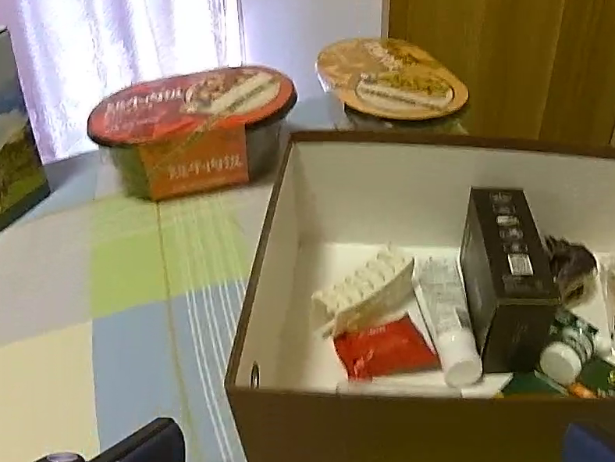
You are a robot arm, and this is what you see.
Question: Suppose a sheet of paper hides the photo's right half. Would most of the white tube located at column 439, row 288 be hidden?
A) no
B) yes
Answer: B)

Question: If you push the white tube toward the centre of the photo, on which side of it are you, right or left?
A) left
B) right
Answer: B)

